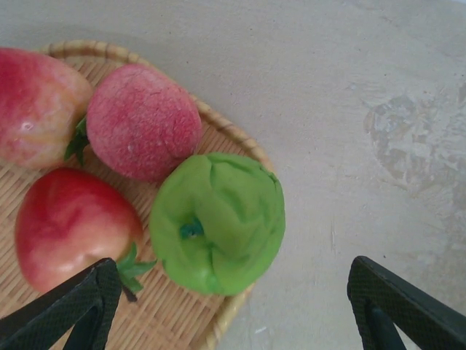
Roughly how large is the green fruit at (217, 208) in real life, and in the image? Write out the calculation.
Real size ≈ 6.5 cm
Edge pixels: (217, 152), (217, 294)
Size in pixels = 294 − 152 = 142 px
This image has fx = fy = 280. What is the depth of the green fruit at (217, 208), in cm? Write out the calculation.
Depth = focal length × real size ÷ size in pixels = 280 × 6.5 ÷ 142 = 12.8 cm
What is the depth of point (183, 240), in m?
0.125
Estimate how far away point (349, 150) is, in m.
0.227
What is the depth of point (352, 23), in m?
0.249
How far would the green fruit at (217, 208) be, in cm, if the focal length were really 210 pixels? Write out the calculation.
Depth = focal length × real size ÷ size in pixels = 210 × 6.5 ÷ 142 = 9.6 cm
